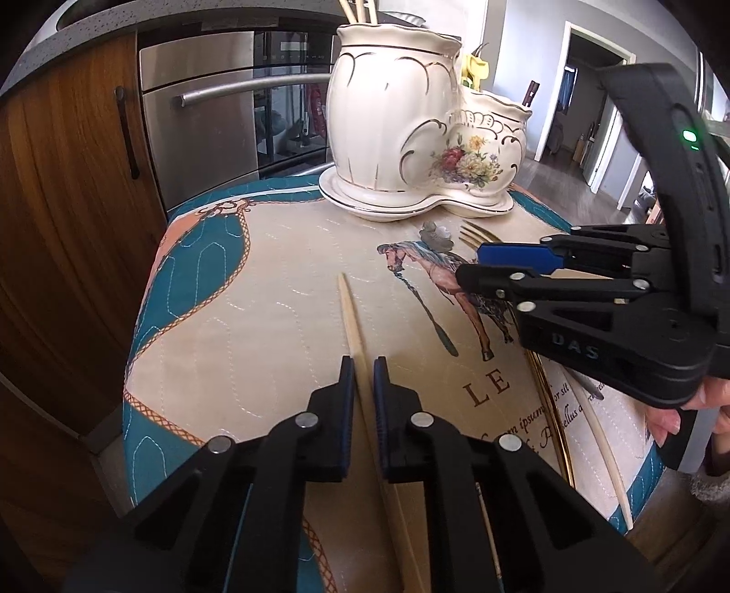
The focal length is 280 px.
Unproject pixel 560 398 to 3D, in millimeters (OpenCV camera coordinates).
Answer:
(114, 56, 123)

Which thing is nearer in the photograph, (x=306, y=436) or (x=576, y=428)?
(x=306, y=436)

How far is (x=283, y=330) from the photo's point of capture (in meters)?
0.142

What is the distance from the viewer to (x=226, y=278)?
0.534 feet

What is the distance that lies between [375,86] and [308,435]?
0.176m

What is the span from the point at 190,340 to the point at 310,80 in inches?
19.93

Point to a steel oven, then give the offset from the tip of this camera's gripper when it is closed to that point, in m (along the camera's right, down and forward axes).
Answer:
[219,124], offset (-0.241, -0.333, 0.234)

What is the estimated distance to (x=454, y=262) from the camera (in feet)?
0.637

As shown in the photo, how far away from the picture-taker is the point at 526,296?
0.109 meters

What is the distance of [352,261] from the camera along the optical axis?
18.5 cm

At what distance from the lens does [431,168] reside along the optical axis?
18.1 centimetres

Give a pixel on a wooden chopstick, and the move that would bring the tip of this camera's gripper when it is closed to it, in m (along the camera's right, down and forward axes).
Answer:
(350, 315), offset (-0.006, -0.026, 0.023)

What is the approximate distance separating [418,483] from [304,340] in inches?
3.44

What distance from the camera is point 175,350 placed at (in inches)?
4.84

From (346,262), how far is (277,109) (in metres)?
0.452

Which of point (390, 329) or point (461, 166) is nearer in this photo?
point (390, 329)

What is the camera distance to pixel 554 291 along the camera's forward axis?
98 mm

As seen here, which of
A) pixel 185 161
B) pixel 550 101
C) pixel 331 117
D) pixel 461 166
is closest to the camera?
pixel 331 117

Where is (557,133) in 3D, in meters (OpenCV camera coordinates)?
(3.089, -2.615, 3.030)
